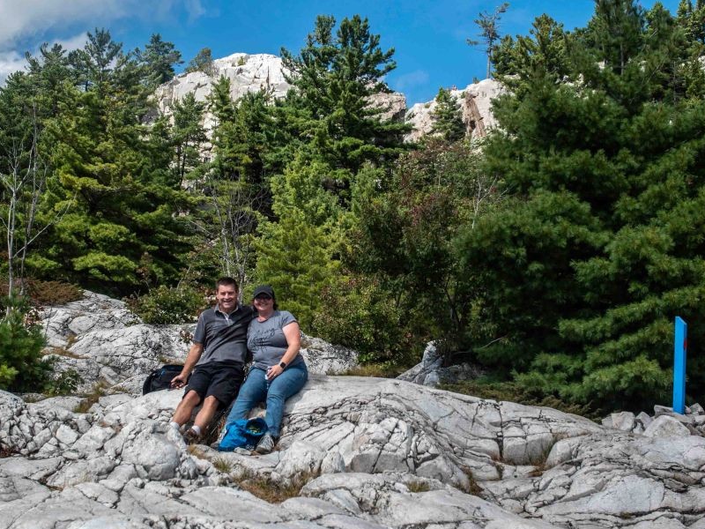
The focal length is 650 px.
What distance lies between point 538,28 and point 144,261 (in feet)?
88.2

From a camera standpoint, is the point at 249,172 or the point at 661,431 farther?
the point at 249,172

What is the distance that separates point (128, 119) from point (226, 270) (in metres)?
19.4

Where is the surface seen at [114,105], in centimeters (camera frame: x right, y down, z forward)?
(-1348, -899, 3591)

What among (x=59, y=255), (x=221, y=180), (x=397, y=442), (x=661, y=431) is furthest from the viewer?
(x=221, y=180)

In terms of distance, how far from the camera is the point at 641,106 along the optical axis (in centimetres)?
1186

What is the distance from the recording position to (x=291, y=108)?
35.2 meters

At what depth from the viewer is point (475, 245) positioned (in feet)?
36.9

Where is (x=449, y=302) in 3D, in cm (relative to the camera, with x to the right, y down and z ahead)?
(196, 77, 1328)

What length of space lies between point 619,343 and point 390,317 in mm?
5193

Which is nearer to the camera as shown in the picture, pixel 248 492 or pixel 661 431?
pixel 248 492

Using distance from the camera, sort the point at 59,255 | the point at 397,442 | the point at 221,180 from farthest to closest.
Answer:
the point at 221,180 > the point at 59,255 > the point at 397,442

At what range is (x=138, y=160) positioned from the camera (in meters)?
28.3

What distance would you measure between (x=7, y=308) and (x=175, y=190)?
19579mm

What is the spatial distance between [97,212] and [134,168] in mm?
2535

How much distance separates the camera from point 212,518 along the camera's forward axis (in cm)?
372

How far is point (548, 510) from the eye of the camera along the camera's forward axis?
632cm

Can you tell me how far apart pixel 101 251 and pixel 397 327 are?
49.0 ft

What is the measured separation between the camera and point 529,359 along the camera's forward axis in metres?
11.7

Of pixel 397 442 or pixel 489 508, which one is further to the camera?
pixel 397 442

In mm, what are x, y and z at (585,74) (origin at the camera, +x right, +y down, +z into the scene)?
(4361, -3569, 12414)

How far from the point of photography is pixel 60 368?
33.3ft

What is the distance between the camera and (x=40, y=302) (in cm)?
1692
